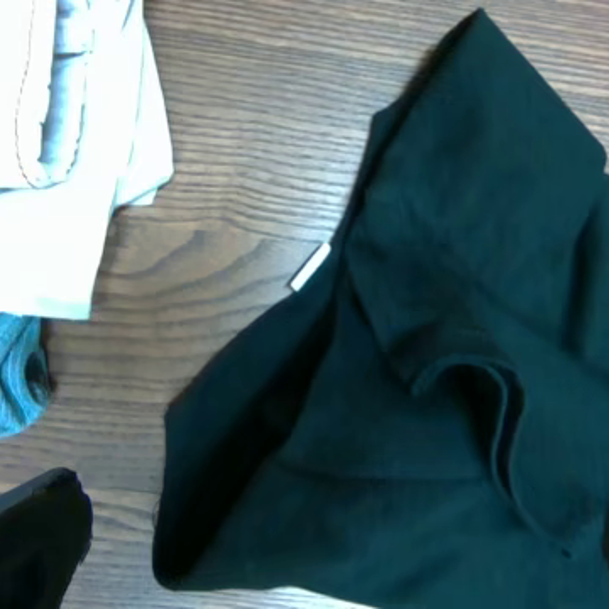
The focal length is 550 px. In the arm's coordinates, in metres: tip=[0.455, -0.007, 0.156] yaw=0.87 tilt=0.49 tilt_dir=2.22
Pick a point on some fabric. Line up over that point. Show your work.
Fabric: at (526, 349)
Where the gripper would land: (304, 386)
Offset right in the picture ≈ 0.107 m
Offset up in the picture ≈ 0.017 m
Picture right, in the arm's axes = (cos(yaw), sin(yaw)) = (cos(0.87), sin(0.87)) = (0.645, 0.764)
Picture up, in the arm's axes = (-sin(yaw), cos(yaw)) = (-0.764, 0.645)
Move = offset right * picture right + offset up * picture up = 0.107 * (0.645, 0.764) + 0.017 * (-0.764, 0.645) = (0.056, 0.093) m
Target = tip + move = (0.455, -0.007) + (0.056, 0.093) = (0.511, 0.086) m
Distance to move = sqrt(0.056^2 + 0.093^2) = 0.109 m
Already lined up (within 0.02 m)? 0.109 >= 0.02, so no
